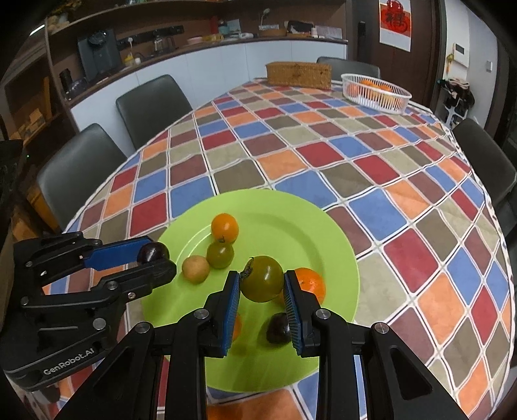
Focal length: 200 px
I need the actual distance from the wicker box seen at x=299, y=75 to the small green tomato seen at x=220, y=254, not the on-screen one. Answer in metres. ~0.733 metres
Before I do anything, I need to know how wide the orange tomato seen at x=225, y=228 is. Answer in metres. ~0.031 metres
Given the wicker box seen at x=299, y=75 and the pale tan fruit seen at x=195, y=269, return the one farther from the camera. The wicker box
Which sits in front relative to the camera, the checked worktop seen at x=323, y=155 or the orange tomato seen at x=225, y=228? The orange tomato
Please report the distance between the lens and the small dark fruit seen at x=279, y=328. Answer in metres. ~0.140 metres
